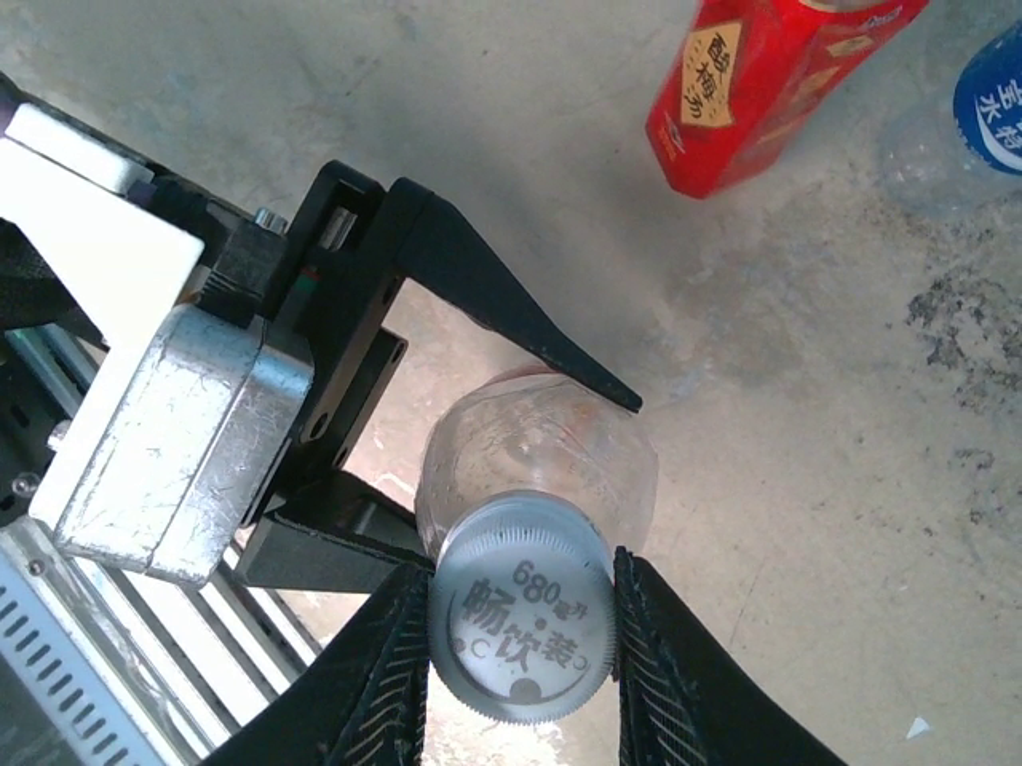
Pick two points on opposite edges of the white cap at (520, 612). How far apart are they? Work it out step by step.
True size ~ 3.3 cm
Edge pixels: (515, 492), (526, 723)
Apparent size = sqrt((526 - 515)**2 + (723 - 492)**2) = 231 px
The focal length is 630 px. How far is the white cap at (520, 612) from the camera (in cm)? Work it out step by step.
Depth = focal length * true size / apparent size = 630 * 3.3 / 231 = 9.0 cm
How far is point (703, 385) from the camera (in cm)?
34.9
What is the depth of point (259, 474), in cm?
9.8
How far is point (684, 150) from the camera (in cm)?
30.8
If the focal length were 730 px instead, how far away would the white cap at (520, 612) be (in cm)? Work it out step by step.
Depth = focal length * true size / apparent size = 730 * 3.3 / 231 = 10.4 cm
